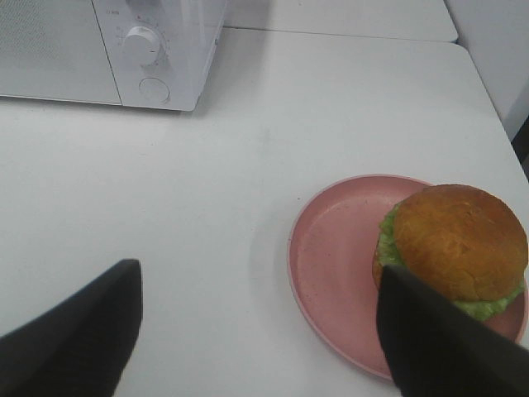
If the burger near (459, 240) were removed, would the number of items to the right of the gripper, from the camera's view, go down? yes
Is the burger near (459, 240) lost if only the right half of the frame is kept? no
